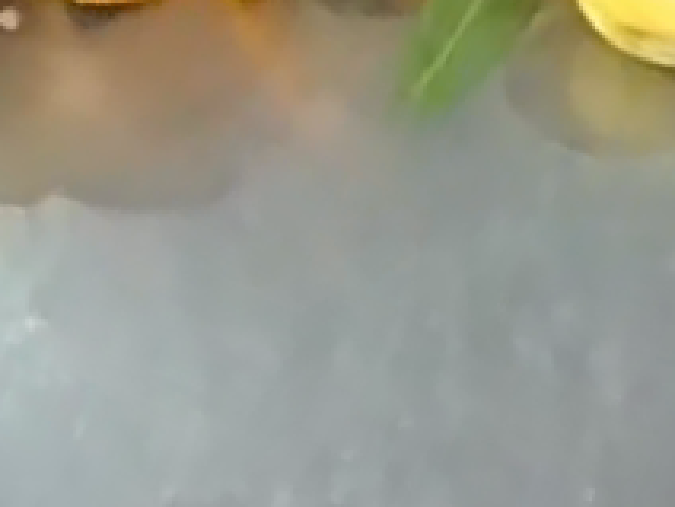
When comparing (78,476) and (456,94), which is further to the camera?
(456,94)

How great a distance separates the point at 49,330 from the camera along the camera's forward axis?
0.454m

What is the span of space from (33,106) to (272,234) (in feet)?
0.257

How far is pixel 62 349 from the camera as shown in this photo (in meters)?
0.451

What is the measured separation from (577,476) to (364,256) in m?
0.078

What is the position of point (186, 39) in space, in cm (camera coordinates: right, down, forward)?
(-3.9, -5.5, 51.2)

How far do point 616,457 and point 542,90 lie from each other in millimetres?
107

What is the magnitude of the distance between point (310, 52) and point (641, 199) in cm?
9.8

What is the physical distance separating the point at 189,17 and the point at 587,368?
15.3 cm

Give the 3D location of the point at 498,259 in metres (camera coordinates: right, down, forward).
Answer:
(0.038, 0.001, 0.453)

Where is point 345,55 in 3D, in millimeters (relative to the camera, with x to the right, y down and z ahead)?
(2, -50, 499)

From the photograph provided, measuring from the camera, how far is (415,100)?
485 millimetres

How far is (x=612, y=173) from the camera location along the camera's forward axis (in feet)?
1.527

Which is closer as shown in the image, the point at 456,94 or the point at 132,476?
the point at 132,476

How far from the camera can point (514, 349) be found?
1.434 feet

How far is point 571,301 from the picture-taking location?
0.444 metres

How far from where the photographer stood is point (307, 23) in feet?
1.663

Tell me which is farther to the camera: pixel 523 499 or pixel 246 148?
pixel 246 148

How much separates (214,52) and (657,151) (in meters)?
0.119

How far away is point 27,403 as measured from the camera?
44.5 centimetres

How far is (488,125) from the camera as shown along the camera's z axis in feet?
1.570
